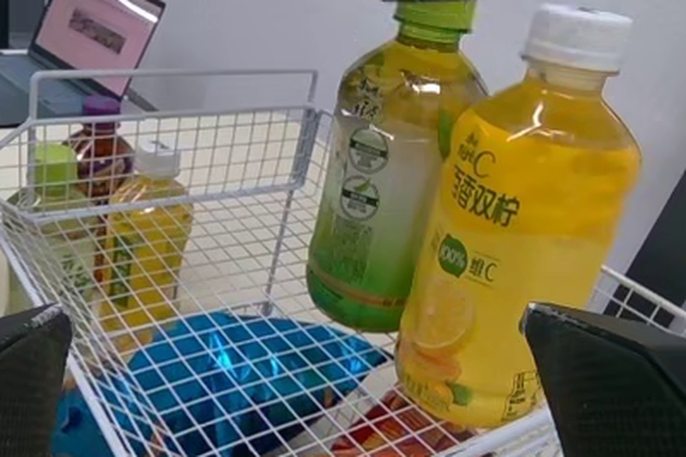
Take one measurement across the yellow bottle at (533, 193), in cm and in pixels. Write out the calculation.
True size ≈ 14.8 cm
Edge pixels: (471, 425), (584, 9)
Apparent size = √((584 − 471)² + (425 − 9)²) = 431 px
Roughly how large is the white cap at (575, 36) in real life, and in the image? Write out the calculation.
True size ≈ 2.8 cm
Edge pixels: (530, 28), (626, 46)
Apparent size = √((626 − 530)² + (46 − 28)²) = 98 px
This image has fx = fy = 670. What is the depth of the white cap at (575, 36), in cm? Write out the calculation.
Depth = focal length × true size ÷ apparent size = 670 × 2.8 ÷ 98 = 19.1 cm
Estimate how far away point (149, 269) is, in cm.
44.6
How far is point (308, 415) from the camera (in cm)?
35.3
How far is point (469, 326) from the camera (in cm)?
24.0
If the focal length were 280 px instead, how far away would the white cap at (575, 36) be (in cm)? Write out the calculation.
Depth = focal length × true size ÷ apparent size = 280 × 2.8 ÷ 98 = 8.0 cm
